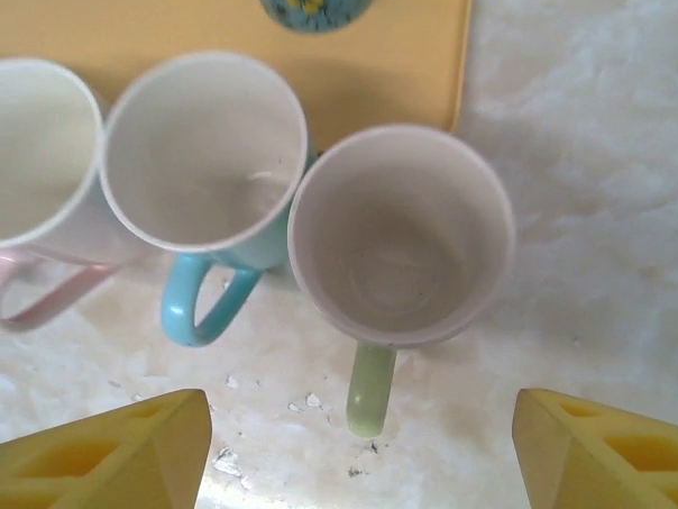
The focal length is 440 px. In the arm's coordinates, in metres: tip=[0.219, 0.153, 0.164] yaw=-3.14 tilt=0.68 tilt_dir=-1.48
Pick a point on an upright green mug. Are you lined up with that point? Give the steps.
Upright green mug: pixel (399, 234)
Spot straight below the gripper: (374, 385)
Offset right in the image ≈ 0.012 m
Offset up in the image ≈ 0.077 m
Image right, in the arm's axes = (cos(yaw), sin(yaw)) = (cos(-3.14), sin(-3.14)) = (-1.000, -0.002)
Image up, in the arm's axes = (-sin(yaw), cos(yaw)) = (0.002, -1.000)
Move = offset right × image right + offset up × image up = 0.012 × (-1.000, -0.002) + 0.077 × (0.002, -1.000) = (-0.012, -0.077) m
New position = tip + move = (0.219, 0.153) + (-0.012, -0.077) = (0.207, 0.076) m
Length of the move = √((-0.012)² + (-0.077)²) = 0.078 m
Lined up (within 0.02 m)? 0.078 ≥ 0.02, so no
